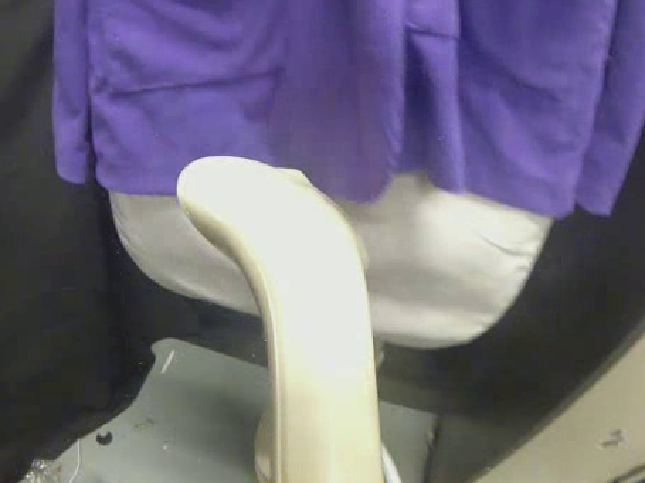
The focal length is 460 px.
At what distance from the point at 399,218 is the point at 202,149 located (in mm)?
120

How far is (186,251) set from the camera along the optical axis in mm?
310

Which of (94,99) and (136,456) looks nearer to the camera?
(94,99)

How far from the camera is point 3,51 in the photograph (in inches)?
22.60

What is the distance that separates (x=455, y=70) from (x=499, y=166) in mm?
64

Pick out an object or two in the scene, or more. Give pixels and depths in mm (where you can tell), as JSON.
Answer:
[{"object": "white mannequin form", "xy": [454, 259], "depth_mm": 270}, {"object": "grey floor", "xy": [199, 436], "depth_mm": 953}, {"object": "garment steamer", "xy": [319, 394]}]

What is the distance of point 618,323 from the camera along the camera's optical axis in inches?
12.88

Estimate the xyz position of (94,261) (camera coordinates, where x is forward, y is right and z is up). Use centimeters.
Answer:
(86.7, -46.4, -3.4)

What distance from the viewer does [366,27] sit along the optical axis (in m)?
0.175

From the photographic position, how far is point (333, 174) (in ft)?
0.757

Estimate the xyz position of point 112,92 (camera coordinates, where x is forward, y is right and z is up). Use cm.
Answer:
(24.7, -12.4, 10.6)

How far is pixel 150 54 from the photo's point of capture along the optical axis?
23.0cm

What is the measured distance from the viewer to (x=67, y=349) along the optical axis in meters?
0.852

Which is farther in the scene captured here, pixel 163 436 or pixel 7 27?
pixel 163 436

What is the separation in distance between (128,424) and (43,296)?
42.3 cm

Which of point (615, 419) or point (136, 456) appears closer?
point (615, 419)

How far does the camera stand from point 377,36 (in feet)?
0.579

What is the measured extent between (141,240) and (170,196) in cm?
5.8
